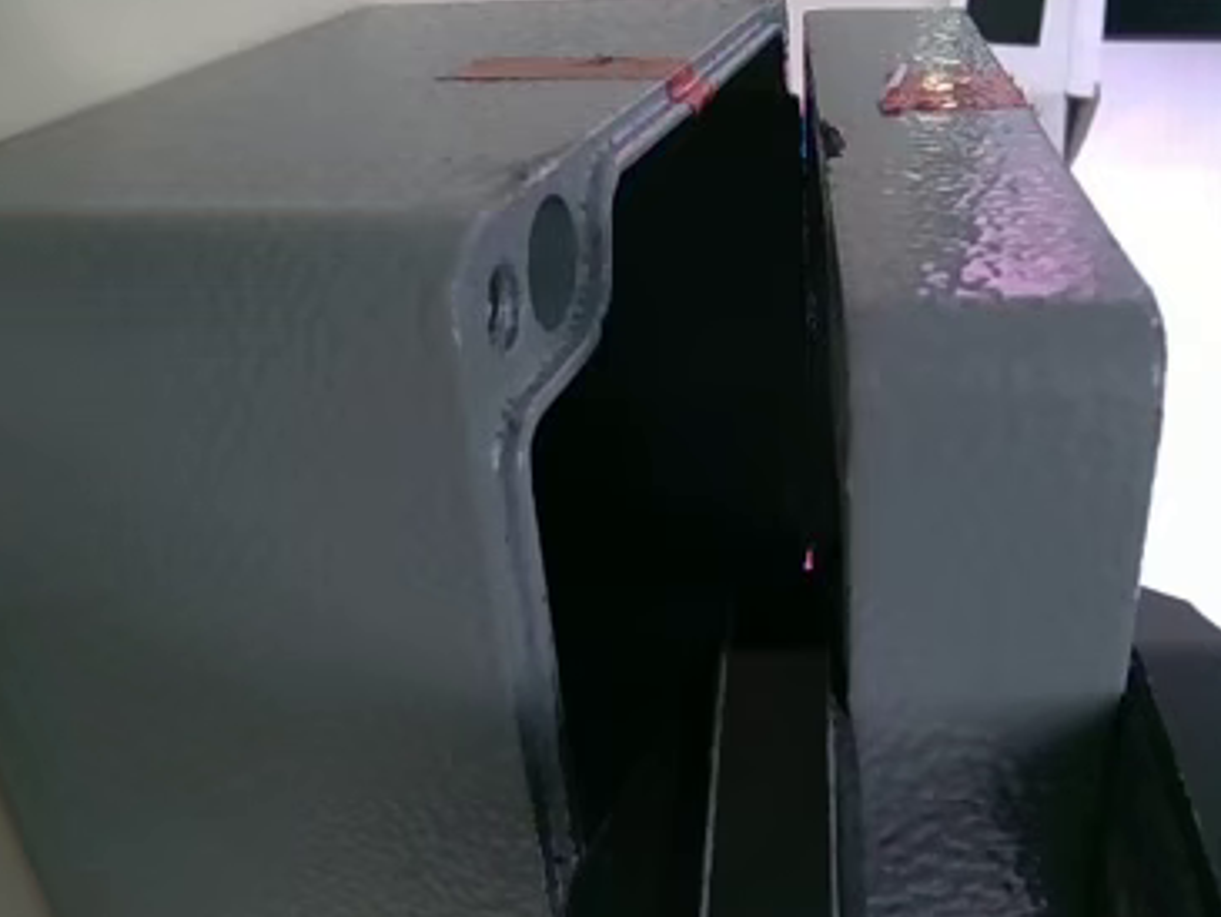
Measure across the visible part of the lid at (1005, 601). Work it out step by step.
True size: about 1.5 cm
Endpoints: (847, 610), (1134, 594)
Apparent size = sqrt((1134 - 847)^2 + (610 - 594)^2) = 287 px
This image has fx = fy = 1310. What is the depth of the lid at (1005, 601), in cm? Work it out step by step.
Distance from the camera = focal length * true size / apparent size = 1310 * 1.5 / 287 = 6.8 cm
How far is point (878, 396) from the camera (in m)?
0.067
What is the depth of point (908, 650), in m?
0.072
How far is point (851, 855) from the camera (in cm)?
6.7
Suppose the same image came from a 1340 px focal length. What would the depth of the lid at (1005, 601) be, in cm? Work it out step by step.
Distance from the camera = focal length * true size / apparent size = 1340 * 1.5 / 287 = 7.0 cm
